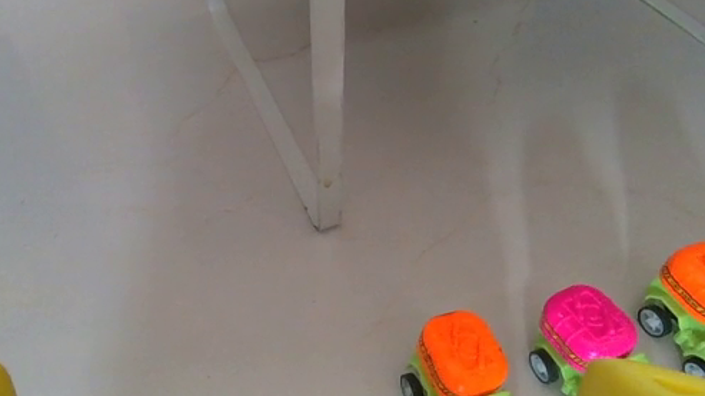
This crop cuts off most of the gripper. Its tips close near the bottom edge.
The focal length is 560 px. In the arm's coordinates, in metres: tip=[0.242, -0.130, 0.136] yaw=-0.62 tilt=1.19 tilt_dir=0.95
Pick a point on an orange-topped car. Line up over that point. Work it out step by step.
Orange-topped car: pixel (465, 389)
Spot straight below the gripper: below the picture
Offset right in the picture ≈ 0.056 m
Offset up in the picture ≈ 0.037 m
Picture right, in the arm's axes = (cos(yaw), sin(yaw)) = (cos(-0.62), sin(-0.62)) = (0.814, -0.581)
Picture up, in the arm's axes = (-sin(yaw), cos(yaw)) = (0.581, 0.814)
Move = offset right × picture right + offset up × picture up = 0.056 × (0.814, -0.581) + 0.037 × (0.581, 0.814) = (0.067, -0.002) m
New position = tip + move = (0.242, -0.130) + (0.067, -0.002) = (0.309, -0.132) m
Length of the move = √(0.067² + (-0.002)²) = 0.067 m
Lined up before the move (within 0.02 m)? 0.067 ≥ 0.02, so no
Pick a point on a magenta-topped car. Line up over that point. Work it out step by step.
Magenta-topped car: pixel (584, 332)
Spot straight below the gripper: below the picture
Offset right in the picture ≈ 0.101 m
Offset up in the picture ≈ 0.056 m
Picture right, in the arm's axes = (cos(yaw), sin(yaw)) = (cos(-0.62), sin(-0.62)) = (0.814, -0.581)
Picture up, in the arm's axes = (-sin(yaw), cos(yaw)) = (0.581, 0.814)
Move = offset right × picture right + offset up × picture up = 0.101 × (0.814, -0.581) + 0.056 × (0.581, 0.814) = (0.115, -0.013) m
New position = tip + move = (0.242, -0.130) + (0.115, -0.013) = (0.357, -0.143) m
Length of the move = √(0.115² + (-0.013)²) = 0.116 m
Lined up before the move (within 0.02 m)? 0.116 ≥ 0.02, so no
